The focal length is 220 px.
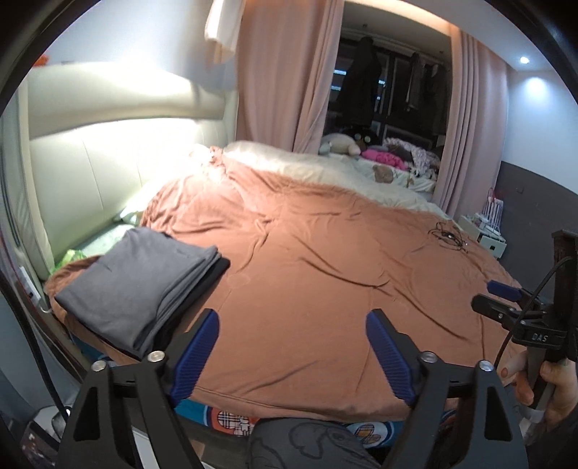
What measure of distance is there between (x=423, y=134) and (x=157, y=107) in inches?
105.41

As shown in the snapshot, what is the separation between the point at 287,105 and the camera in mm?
1451

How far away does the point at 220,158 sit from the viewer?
0.958 meters

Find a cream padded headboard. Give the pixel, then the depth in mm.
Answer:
(108, 162), 543 mm

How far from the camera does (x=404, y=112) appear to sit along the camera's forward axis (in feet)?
6.212

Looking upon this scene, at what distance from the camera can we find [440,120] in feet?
4.957

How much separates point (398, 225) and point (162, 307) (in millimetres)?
997

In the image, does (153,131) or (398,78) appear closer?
(153,131)

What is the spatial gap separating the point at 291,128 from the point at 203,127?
2.257 ft

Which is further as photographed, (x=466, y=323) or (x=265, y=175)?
(x=265, y=175)

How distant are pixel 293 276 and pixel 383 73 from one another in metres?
2.719

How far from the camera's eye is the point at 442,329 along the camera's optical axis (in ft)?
1.308

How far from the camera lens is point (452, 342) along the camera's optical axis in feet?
1.190

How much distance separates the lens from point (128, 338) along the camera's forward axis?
23.4 centimetres

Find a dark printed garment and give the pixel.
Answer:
(311, 444)

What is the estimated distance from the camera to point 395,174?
166.4 cm

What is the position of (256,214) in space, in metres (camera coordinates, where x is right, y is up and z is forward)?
(-0.127, 0.133, 0.824)

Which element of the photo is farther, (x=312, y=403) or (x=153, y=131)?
(x=153, y=131)

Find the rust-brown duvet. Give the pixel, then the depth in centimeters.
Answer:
(325, 274), 55.2 centimeters

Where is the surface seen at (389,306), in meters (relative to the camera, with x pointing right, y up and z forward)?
(0.228, -0.131, 0.465)
